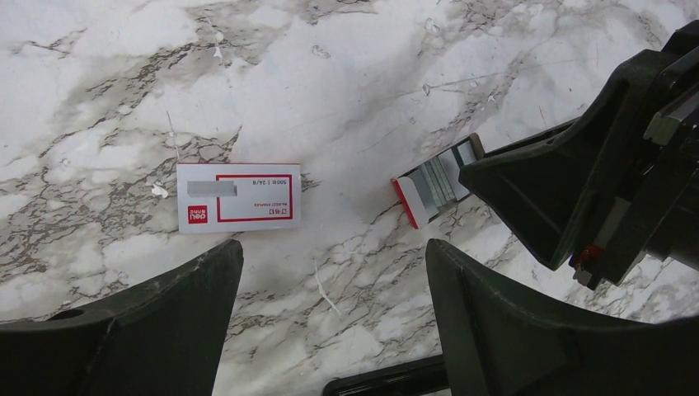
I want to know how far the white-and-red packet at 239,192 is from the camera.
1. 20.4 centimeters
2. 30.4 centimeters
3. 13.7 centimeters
1. 20.4 centimeters
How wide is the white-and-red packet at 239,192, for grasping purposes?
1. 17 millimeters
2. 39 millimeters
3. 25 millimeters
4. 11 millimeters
2. 39 millimeters
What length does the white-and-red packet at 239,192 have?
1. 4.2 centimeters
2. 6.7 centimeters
2. 6.7 centimeters
